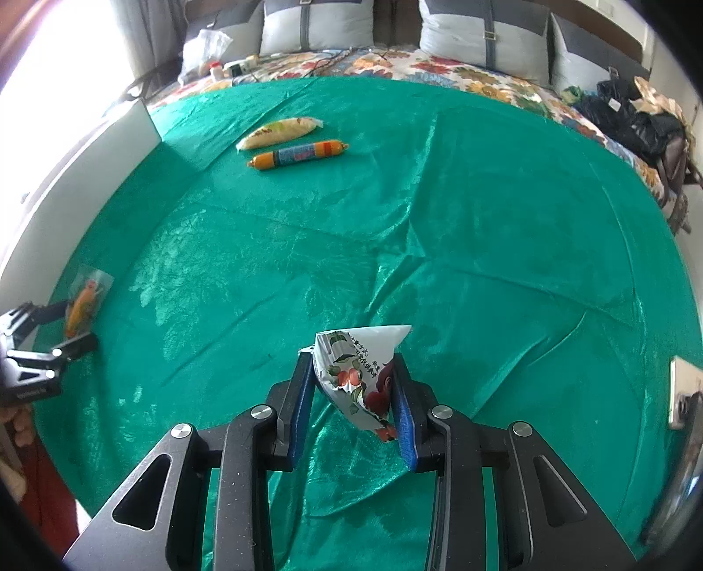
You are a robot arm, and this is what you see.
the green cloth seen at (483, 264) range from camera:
17.3cm.
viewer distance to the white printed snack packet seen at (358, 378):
9.9cm.
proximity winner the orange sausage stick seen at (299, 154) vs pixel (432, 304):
Pixel (432, 304).
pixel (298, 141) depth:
27.0cm.
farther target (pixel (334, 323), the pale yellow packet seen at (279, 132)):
The pale yellow packet seen at (279, 132).
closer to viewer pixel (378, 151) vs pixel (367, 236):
Pixel (367, 236).
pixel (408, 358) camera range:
14.8cm.
